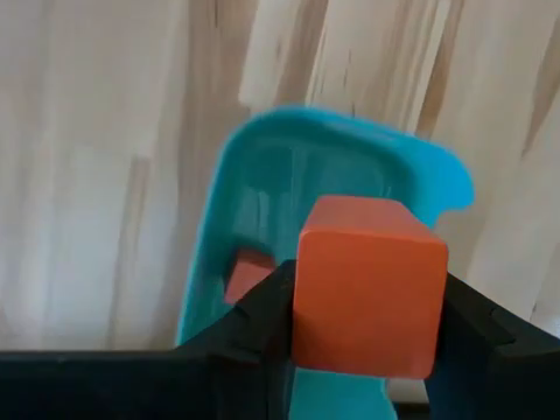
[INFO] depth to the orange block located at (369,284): 8 cm.
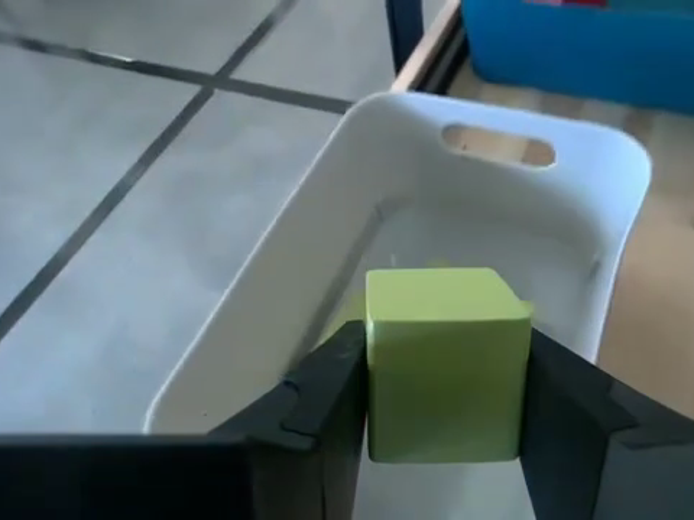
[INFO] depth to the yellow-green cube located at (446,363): 8 cm.
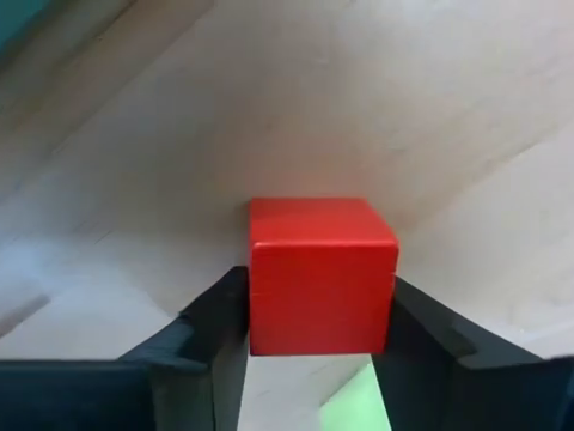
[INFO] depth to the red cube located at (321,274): 8 cm.
